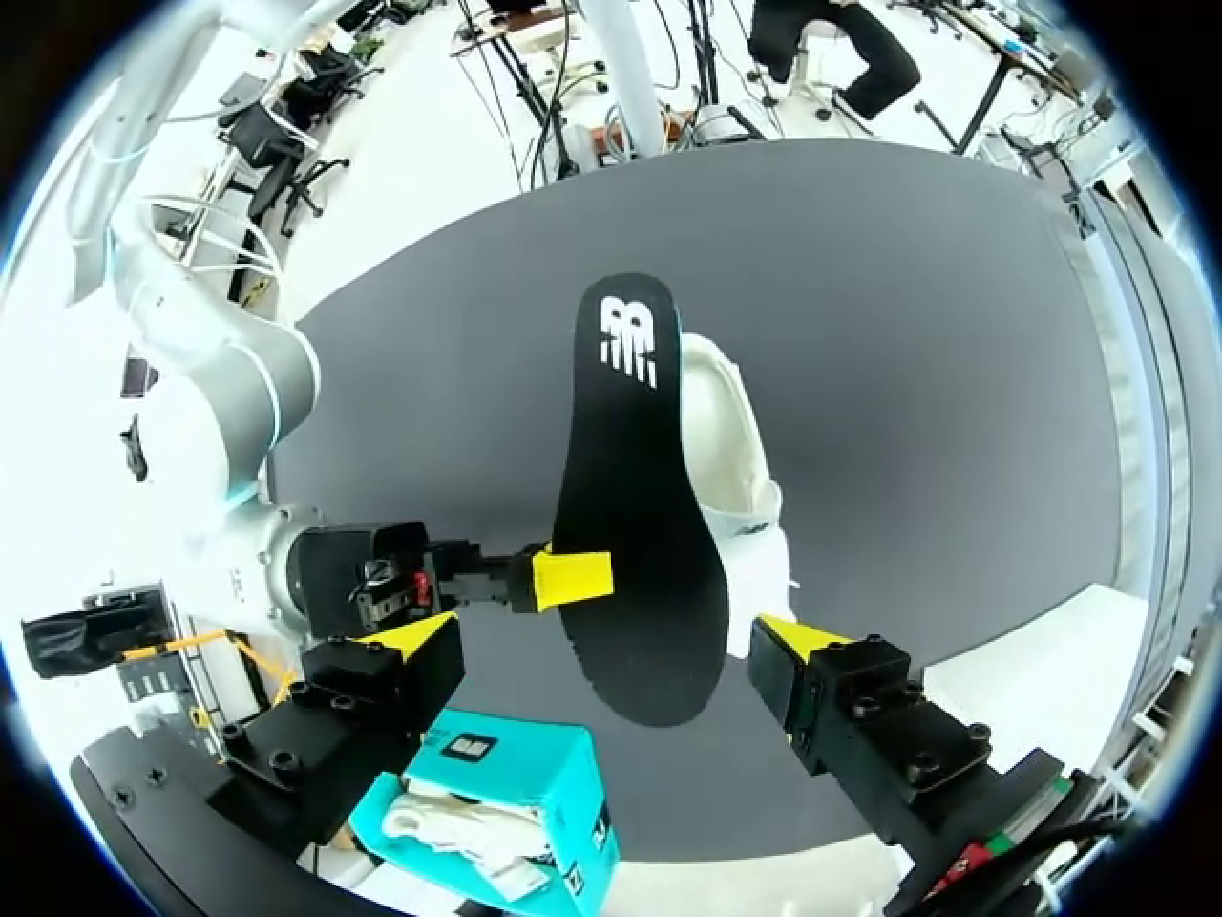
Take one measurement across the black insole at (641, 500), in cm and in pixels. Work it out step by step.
Real size ≈ 7.0 cm
Endpoints: (556, 516), (692, 492)
Size in pixels = √((692 - 556)² + (516 - 492)²) = 138 px
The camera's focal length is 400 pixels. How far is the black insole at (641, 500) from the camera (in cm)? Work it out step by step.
Distance = focal length · real size / size in pixels = 400 · 7.0 / 138 = 20.3 cm
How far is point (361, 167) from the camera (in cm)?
163.6
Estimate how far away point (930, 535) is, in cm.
32.5
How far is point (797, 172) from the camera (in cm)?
36.1
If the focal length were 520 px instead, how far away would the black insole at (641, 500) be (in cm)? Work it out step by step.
Distance = focal length · real size / size in pixels = 520 · 7.0 / 138 = 26.4 cm
